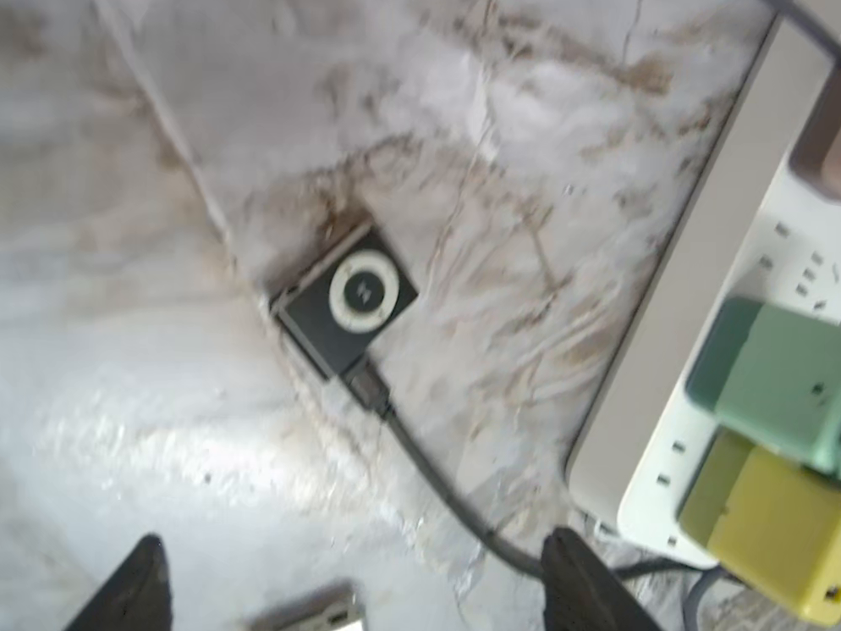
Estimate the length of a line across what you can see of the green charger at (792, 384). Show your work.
Actual size ≈ 4.3 cm
Opposite edges: (764, 445), (823, 321)
Size in the image = √((823 − 764)² + (445 − 321)²) = 137 px
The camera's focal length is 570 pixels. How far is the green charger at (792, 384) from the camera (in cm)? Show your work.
Depth = focal length × actual size ÷ size in the image = 570 × 4.3 ÷ 137 = 17.9 cm
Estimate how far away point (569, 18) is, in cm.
19.9
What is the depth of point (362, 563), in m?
0.207
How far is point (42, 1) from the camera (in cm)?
14.5
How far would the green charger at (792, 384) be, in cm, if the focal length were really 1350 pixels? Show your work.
Depth = focal length × actual size ÷ size in the image = 1350 × 4.3 ÷ 137 = 42.4 cm
